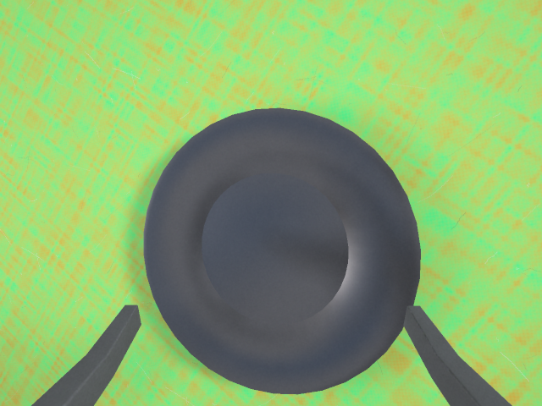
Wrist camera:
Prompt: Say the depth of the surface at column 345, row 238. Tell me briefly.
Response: Somewhere near 0.183 meters.

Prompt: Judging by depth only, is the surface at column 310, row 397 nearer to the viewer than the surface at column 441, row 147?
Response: No.

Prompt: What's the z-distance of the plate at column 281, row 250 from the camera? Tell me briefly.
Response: Looks like 0.194 meters.

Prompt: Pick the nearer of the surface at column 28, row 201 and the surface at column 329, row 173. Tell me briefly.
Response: The surface at column 329, row 173, by the look of it.

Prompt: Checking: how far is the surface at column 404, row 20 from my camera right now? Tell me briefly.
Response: Maybe 0.173 meters.

